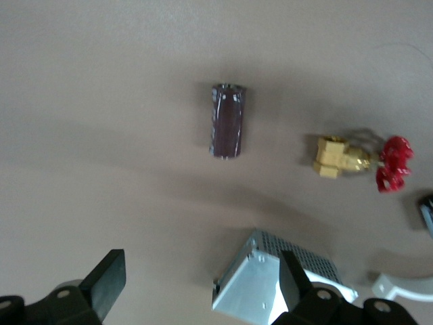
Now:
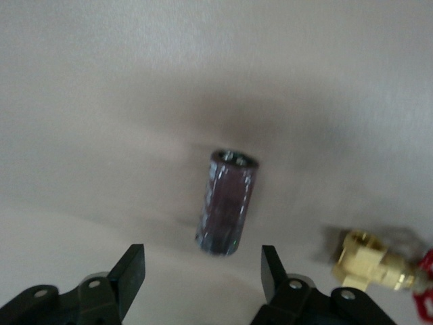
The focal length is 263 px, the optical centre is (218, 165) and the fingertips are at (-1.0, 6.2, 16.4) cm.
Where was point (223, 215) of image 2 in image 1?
[226, 126]
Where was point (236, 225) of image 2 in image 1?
[236, 130]
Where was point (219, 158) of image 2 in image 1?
[218, 86]
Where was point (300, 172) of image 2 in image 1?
[279, 95]
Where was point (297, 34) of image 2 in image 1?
out of view
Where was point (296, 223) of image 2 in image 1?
[282, 135]
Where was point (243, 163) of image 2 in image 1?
[235, 88]
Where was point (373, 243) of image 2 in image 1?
[339, 141]
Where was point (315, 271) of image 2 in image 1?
[302, 172]
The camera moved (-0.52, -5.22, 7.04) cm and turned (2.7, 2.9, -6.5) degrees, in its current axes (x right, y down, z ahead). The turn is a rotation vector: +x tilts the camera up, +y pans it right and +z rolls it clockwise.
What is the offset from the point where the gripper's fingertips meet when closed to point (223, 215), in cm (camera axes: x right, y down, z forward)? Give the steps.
In image 1: (226, 126)
Lens distortion: small
With the camera's turn undone = (226, 126) rotated by (-2.7, -2.9, 6.5) degrees = (216, 139)
Parallax in y = 139 − 215 = -76 px
Pixels from centre = 139 − 165 = -26 px
Depth = (focal length × move down − pixels from centre × move ahead) ÷ parallax = (263 × (-5.22) − (-26) × 7.04) ÷ (-76) = (-1372.86 − (-183.04)) ÷ (-76) = -1189.82 ÷ (-76) = 15.7 cm
Right of the camera = (x − centre x) × depth ÷ focal length = (223 − 218) × 15.7 ÷ 263 = 0.3 cm
Down from the camera = (y − centre y) × depth ÷ focal length = (215 − 165) × 15.7 ÷ 263 = 3.0 cm
Offset = (right, down, depth) − fingertips = (0.3, 3.0, 15.7) − (-1.0, 6.2, 16.4) = (1.3, -3.2, -0.7) cm
Between the fingers? no
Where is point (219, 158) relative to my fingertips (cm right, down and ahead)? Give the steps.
In image 1: (218, 86)
Lens distortion: small
With the camera's turn undone = (218, 86) rotated by (-2.7, -2.9, 6.5) degrees = (213, 99)
Parallax in y = 99 − 158 = -59 px
Pixels from centre = 99 − 165 = -66 px
Depth = (focal length × move down − pixels from centre × move ahead) ÷ parallax = (263 × (-5.22) − (-66) × 7.04) ÷ (-59) = (-1372.86 − (-464.64)) ÷ (-59) = -908.22 ÷ (-59) = 15.4 cm
Right of the camera = (x − centre x) × depth ÷ focal length = (219 − 218) × 15.4 ÷ 263 = 0.1 cm
Down from the camera = (y − centre y) × depth ÷ focal length = (158 − 165) × 15.4 ÷ 263 = -0.4 cm
Offset = (right, down, depth) − fingertips = (0.1, -0.4, 15.4) − (-1.0, 6.2, 16.4) = (1.1, -6.6, -1.0) cm
Between the fingers? no
